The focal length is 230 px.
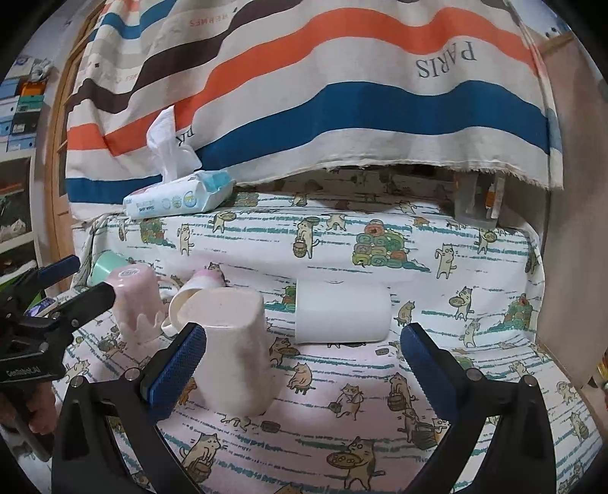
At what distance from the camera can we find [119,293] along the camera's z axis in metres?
0.225

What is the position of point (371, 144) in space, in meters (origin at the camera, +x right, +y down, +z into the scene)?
(0.081, -0.133, 0.248)

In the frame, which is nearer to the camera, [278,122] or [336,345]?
[336,345]

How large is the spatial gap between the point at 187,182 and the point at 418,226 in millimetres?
350

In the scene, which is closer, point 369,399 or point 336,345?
point 369,399

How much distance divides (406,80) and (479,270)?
295 mm

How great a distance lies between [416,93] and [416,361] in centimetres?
34.7

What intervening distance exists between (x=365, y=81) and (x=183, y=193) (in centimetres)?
30.8

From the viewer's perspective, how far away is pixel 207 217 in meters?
0.339

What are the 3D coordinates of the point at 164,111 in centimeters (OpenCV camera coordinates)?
(-24.3, -25.3, 29.3)

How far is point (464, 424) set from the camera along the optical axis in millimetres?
44

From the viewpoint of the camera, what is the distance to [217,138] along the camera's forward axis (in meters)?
0.369

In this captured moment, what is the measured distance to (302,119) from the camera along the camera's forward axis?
0.299 metres

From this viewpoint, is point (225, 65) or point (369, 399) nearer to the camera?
point (369, 399)

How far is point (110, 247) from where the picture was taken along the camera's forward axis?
408 millimetres

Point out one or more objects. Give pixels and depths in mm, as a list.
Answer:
- beige cup [236,345]: 150 mm
- cat-print cloth [379,399]: 187 mm

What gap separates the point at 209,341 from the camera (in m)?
0.146

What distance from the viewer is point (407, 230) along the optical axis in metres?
0.285
